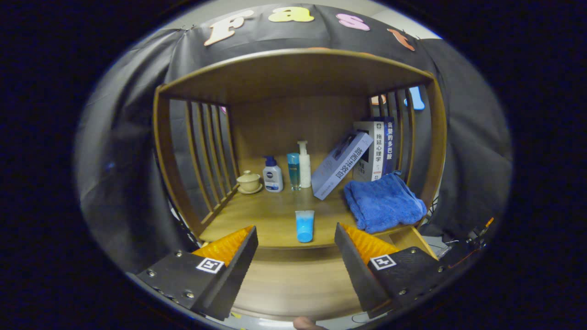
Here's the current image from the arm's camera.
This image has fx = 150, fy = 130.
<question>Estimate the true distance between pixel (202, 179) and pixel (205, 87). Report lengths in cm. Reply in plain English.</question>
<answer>It's about 25.7 centimetres.</answer>
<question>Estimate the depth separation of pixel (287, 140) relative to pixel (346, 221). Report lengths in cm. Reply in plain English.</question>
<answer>Looks like 22.1 centimetres.</answer>
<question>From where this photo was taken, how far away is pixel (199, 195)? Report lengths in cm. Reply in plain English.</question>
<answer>58.3 centimetres or so.</answer>
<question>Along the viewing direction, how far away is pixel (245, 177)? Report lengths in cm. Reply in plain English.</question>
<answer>About 50.7 centimetres.</answer>
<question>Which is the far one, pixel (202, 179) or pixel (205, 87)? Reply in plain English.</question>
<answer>The farther one is pixel (202, 179).</answer>
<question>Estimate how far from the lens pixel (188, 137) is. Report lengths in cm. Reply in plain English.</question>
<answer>That's 28.5 centimetres.</answer>
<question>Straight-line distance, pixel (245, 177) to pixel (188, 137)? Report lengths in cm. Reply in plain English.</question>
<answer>26.3 centimetres</answer>
